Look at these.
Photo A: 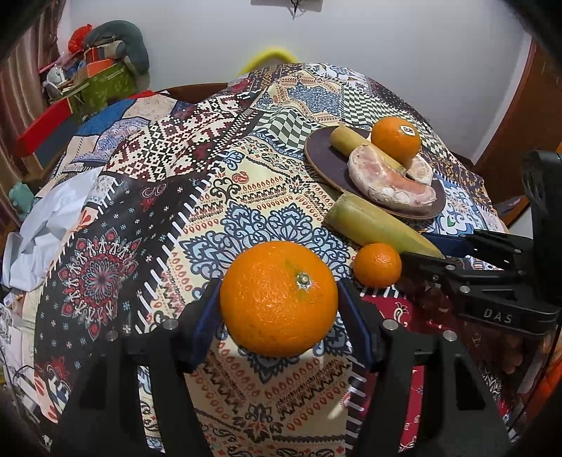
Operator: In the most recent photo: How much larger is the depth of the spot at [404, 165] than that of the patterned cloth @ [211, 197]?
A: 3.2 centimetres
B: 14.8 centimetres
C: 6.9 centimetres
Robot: C
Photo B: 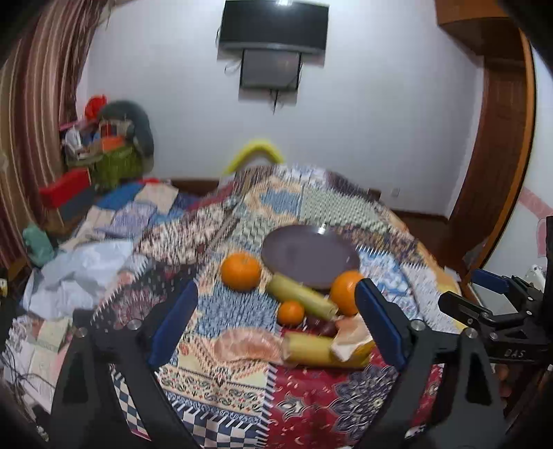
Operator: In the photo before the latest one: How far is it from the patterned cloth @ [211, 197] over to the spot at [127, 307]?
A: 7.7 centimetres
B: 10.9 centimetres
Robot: B
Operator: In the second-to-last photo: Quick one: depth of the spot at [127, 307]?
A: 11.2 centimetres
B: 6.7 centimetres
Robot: A
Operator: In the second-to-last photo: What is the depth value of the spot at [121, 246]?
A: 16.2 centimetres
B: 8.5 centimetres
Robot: A
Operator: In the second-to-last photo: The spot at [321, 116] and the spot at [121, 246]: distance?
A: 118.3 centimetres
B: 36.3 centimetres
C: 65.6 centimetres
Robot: B
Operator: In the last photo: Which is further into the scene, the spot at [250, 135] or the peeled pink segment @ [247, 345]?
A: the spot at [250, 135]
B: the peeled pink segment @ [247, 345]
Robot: A
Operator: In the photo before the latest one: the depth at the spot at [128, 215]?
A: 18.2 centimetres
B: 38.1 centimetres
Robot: A
